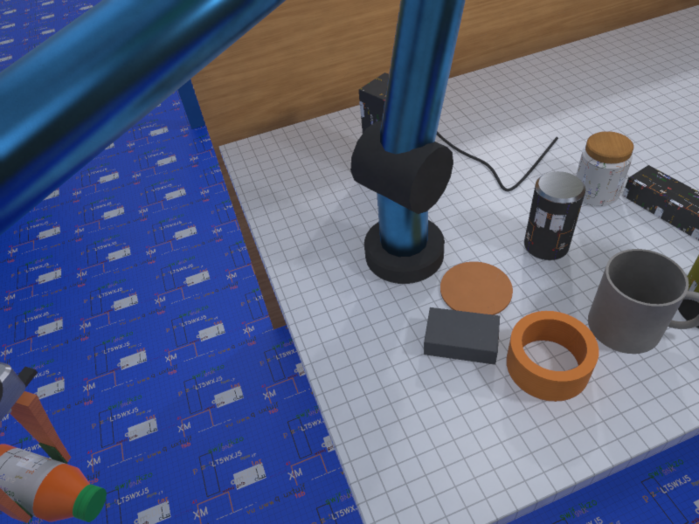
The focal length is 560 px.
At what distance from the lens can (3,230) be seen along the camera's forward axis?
13.49 inches

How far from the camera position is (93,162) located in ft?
7.45

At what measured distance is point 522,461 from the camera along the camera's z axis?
0.63m

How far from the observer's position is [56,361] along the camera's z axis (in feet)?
5.28

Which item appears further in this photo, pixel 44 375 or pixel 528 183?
pixel 44 375

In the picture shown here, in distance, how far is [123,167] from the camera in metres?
2.23

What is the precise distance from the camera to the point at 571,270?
81.5cm

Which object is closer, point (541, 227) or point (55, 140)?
point (55, 140)

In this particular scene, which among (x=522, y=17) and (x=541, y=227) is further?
(x=522, y=17)

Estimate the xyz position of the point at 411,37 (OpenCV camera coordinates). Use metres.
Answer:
(0.069, -0.249, 0.618)

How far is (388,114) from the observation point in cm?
68.0

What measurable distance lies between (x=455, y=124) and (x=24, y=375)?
0.87 m

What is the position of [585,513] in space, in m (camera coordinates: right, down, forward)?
(0.512, 0.544, 1.202)

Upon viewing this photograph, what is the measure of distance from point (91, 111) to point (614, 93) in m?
1.06

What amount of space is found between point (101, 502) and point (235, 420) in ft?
3.04

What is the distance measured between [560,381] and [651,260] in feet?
0.67

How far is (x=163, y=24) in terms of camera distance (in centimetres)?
35.7

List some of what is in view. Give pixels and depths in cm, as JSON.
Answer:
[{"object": "coaster", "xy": [476, 288], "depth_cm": 80.3}, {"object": "bottle", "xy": [48, 486], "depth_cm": 50.1}]
